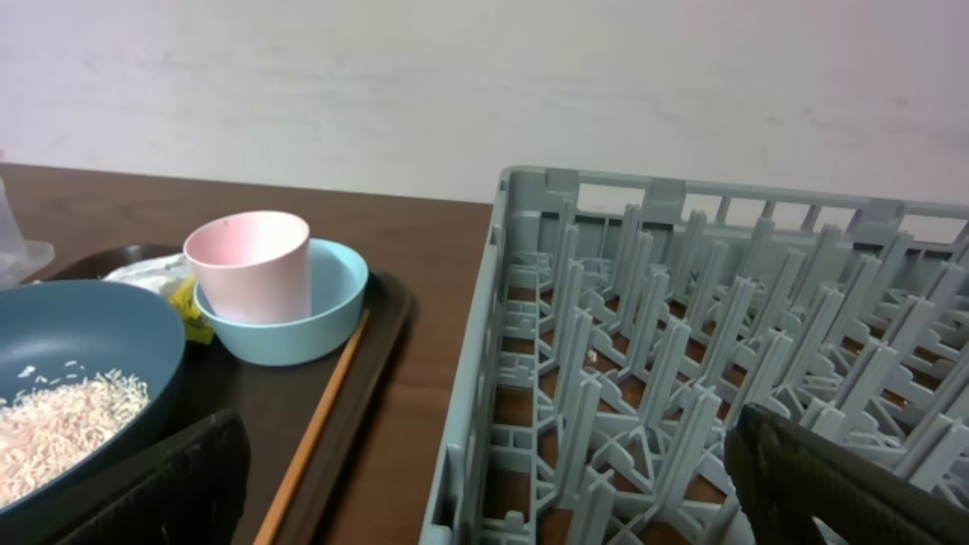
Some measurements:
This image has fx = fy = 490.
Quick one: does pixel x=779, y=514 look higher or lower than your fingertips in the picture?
In the picture, pixel x=779, y=514 appears lower than the fingertips.

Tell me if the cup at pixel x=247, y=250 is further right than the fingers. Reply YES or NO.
NO

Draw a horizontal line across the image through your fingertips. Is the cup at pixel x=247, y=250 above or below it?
In the image, the cup at pixel x=247, y=250 is above the fingertips.

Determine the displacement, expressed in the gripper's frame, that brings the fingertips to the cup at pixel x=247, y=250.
Measured from the fingertips in the gripper's frame, the cup at pixel x=247, y=250 lies 16.8cm to the left, 6.1cm down and 25.1cm forward.

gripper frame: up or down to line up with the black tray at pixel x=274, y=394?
It's down.

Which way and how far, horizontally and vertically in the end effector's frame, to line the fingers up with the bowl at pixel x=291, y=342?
The in-plane displacement from the gripper axis to the bowl at pixel x=291, y=342 amounts to 12.7cm to the left and 10.9cm down.

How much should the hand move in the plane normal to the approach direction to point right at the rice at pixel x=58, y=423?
To center the rice at pixel x=58, y=423 on the tool axis, the gripper moves 24.7cm to the left and 12.8cm down.

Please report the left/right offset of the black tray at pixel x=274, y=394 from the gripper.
Approximately 13.6cm to the left.

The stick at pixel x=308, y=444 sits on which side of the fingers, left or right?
For the stick at pixel x=308, y=444, it's left.

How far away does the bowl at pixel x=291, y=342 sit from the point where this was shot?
It's 32.8cm away.

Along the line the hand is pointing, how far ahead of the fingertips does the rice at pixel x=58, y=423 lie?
14.8cm more.

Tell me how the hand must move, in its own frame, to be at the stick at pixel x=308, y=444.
It's 10.1cm to the left, 14.0cm down and 14.5cm forward.

